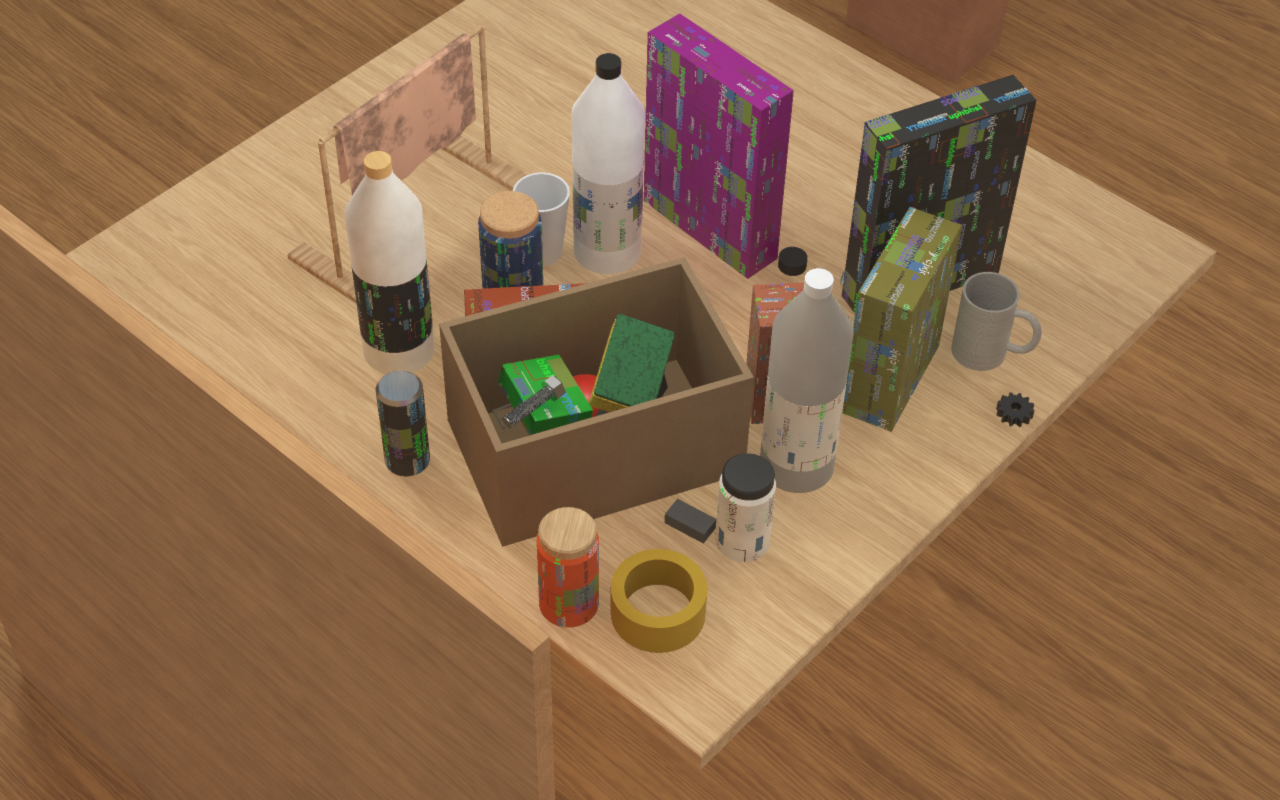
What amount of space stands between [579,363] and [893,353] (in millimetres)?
376

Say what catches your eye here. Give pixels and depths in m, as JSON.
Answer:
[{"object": "jar", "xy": [510, 241], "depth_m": 2.380}, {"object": "can", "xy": [403, 423], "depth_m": 2.229}]

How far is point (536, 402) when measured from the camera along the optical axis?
2.21 m

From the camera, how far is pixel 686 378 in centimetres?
240.9

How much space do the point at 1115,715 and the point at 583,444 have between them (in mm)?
1172

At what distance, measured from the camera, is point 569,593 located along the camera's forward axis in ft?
6.94

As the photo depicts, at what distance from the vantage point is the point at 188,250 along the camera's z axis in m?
2.54

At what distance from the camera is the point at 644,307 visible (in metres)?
2.33

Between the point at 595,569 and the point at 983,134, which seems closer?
the point at 595,569

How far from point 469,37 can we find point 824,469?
69.9 cm

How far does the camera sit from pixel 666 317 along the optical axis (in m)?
2.36

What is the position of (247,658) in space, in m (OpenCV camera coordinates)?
(-0.421, 0.277, 2.124)

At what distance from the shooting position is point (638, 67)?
9.165 ft

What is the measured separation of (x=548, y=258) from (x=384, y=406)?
40.0 centimetres

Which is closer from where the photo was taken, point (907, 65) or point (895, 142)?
point (895, 142)

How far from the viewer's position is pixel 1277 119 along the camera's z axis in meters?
3.82

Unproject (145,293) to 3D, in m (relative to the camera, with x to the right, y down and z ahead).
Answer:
(-0.622, -0.134, 2.492)

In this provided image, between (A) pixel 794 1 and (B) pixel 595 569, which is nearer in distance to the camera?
(B) pixel 595 569
